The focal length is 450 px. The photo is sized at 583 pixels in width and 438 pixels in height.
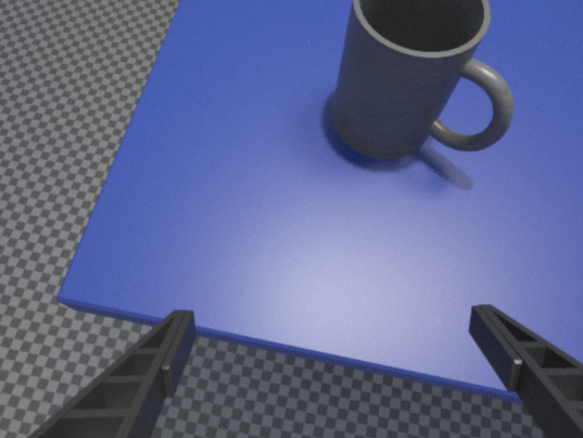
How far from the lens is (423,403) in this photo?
0.985 meters

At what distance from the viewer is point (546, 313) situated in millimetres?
252

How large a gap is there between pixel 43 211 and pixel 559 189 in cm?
117.4

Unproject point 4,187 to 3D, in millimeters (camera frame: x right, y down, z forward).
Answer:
(-741, -81, 1166)

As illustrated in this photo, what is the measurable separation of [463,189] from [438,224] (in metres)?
0.031

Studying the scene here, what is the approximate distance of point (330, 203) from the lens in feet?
0.906

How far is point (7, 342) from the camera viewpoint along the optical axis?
1.009m

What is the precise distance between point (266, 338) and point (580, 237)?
0.662 feet

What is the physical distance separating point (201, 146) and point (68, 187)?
3.366 feet

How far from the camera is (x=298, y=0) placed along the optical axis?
34.5 centimetres

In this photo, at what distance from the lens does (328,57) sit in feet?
1.063

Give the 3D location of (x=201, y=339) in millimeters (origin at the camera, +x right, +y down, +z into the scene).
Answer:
(-208, 279, 1026)

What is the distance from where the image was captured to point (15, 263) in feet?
3.558

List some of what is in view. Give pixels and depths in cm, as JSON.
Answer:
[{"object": "mug", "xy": [407, 83], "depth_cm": 22.6}]

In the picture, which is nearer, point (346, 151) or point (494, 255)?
point (494, 255)

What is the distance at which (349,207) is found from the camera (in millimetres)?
276
